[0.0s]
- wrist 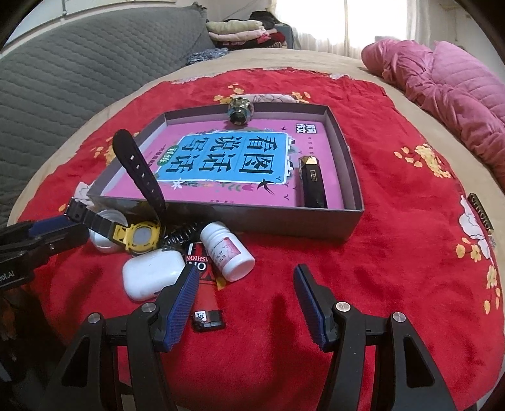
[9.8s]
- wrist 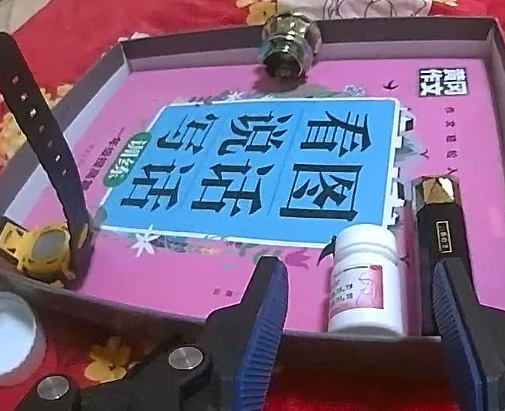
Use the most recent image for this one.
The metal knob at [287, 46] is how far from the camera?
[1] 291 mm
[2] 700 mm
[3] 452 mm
[1]
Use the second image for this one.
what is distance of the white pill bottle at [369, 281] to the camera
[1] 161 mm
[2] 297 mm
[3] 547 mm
[1]
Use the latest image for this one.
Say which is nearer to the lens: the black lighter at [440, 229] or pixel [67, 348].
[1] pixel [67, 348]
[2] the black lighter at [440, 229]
[2]
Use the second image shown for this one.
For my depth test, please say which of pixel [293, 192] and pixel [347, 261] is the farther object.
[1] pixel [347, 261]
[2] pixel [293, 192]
[2]
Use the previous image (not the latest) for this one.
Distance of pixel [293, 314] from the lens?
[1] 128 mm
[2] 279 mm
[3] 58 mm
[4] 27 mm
[1]
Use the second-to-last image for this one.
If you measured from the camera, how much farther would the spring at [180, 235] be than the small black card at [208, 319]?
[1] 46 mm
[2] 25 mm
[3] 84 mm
[1]
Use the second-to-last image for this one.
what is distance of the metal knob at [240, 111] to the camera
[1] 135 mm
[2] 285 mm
[2]
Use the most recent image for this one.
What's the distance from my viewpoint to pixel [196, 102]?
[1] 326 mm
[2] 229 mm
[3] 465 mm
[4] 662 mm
[1]
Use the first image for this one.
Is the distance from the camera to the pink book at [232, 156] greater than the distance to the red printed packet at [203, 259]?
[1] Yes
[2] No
[1]
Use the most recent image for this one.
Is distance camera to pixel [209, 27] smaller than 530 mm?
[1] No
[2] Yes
[2]
